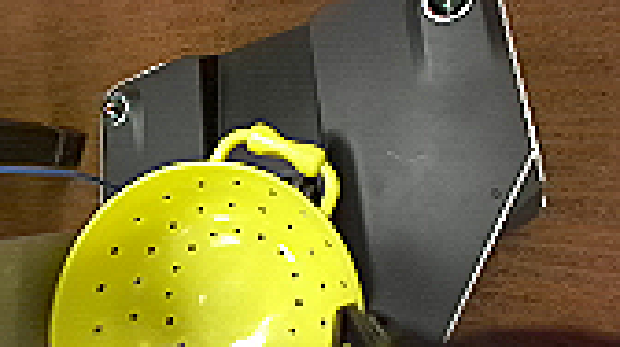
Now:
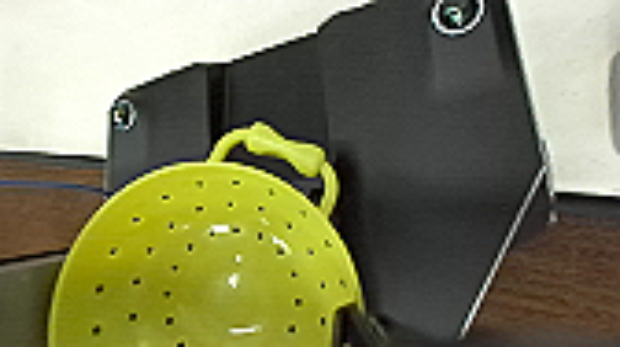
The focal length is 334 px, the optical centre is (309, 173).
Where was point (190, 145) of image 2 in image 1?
[184, 138]
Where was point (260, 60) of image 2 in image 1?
[251, 53]
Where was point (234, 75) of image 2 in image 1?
[226, 68]
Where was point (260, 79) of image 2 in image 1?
[253, 71]
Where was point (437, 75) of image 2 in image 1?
[428, 65]
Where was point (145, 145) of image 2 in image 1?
[141, 138]
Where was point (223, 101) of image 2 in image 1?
[216, 93]
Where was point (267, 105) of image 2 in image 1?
[260, 97]
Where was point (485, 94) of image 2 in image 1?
[476, 83]
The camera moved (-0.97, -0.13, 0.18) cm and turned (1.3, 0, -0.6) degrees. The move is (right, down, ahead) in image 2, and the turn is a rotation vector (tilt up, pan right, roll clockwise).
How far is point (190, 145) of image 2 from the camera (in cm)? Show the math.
In image 1: (184, 138)
Lens distortion: small
Corrected for the turn = (184, 138) rotated by (-1.3, 0, 0.6) degrees = (185, 144)
Parallax in x = 185 - 190 = -5 px, too small to triangulate
Depth by eye: about 52.2 cm
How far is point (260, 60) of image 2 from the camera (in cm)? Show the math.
In image 1: (251, 53)
Lens distortion: small
Corrected for the turn = (251, 53) rotated by (-1.3, 0, 0.6) degrees = (253, 61)
Parallax in x = 253 - 260 = -7 px, too small to triangulate
Depth by eye: about 54.6 cm
